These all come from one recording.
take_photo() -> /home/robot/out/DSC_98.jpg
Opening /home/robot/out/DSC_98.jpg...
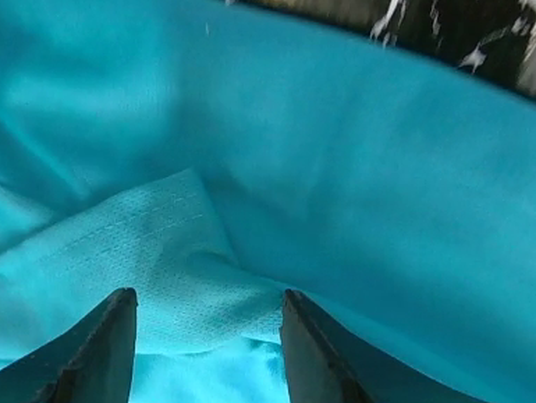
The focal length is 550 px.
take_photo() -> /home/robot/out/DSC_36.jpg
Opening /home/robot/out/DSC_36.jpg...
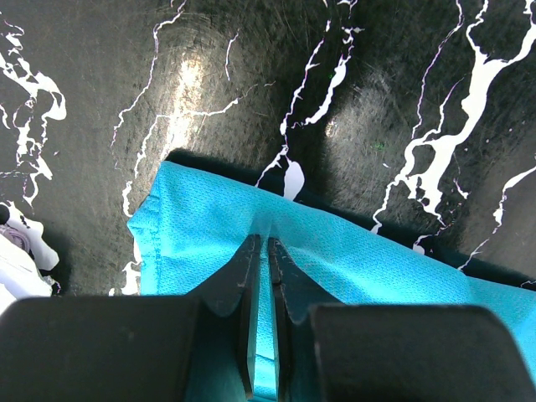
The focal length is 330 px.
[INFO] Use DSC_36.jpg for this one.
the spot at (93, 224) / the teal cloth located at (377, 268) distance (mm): 130
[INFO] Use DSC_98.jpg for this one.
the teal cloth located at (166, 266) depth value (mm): 179
